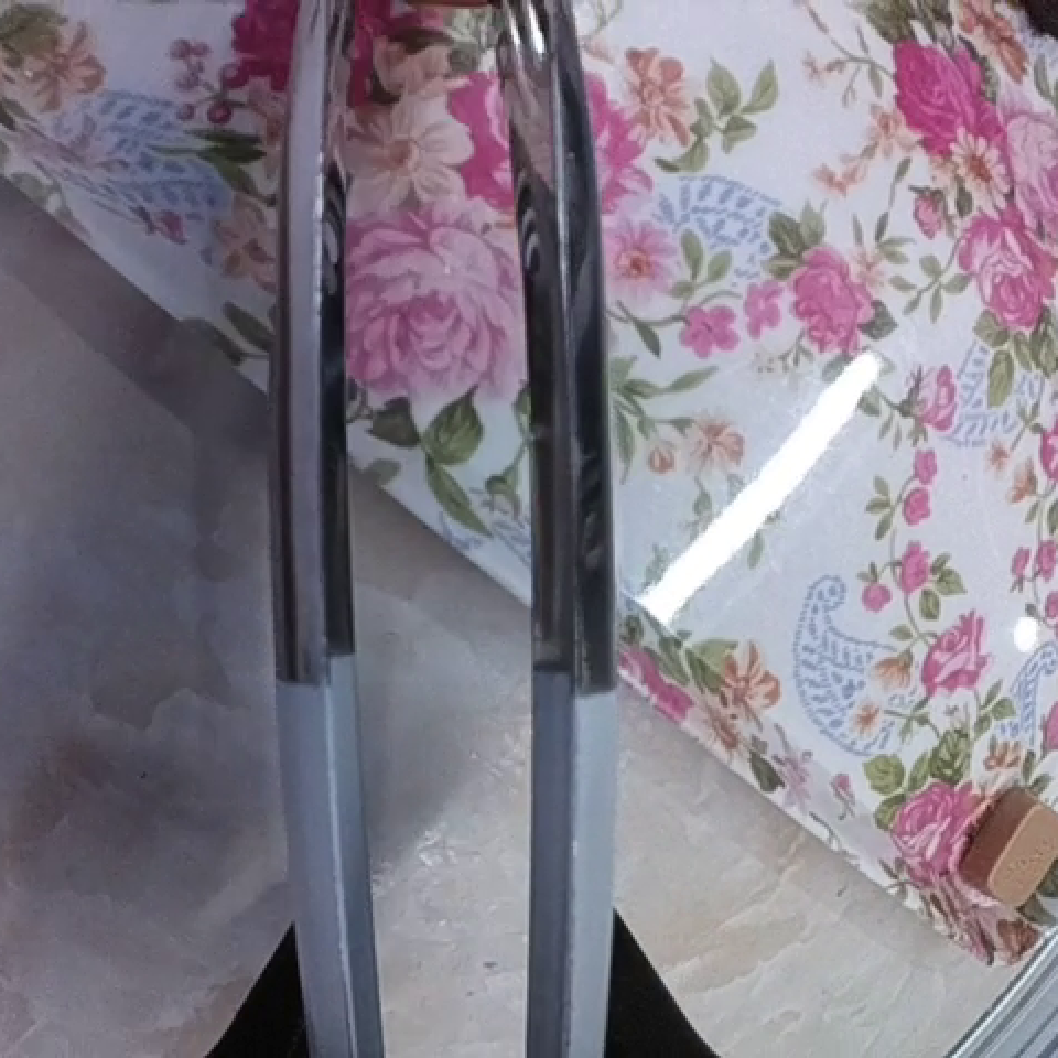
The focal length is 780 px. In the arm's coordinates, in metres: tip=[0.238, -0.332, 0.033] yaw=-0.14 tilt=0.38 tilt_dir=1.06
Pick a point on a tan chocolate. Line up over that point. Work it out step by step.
Tan chocolate: pixel (1012, 849)
Going straight down, the gripper lands at: (428, 821)
Offset right in the picture: about 0.129 m
Offset up in the picture: about -0.027 m
Picture right, in the arm's axes = (cos(yaw), sin(yaw)) = (cos(-0.14), sin(-0.14)) = (0.990, -0.140)
Picture up, in the arm's axes = (-sin(yaw), cos(yaw)) = (0.140, 0.990)
Move = offset right * picture right + offset up * picture up = 0.129 * (0.990, -0.140) + (-0.027) * (0.140, 0.990) = (0.124, -0.045) m
New position = tip + move = (0.238, -0.332) + (0.124, -0.045) = (0.362, -0.377) m
Distance to move = sqrt(0.124^2 + (-0.045)^2) = 0.132 m
Lined up already (within 0.02 m)? 0.132 >= 0.02, so no
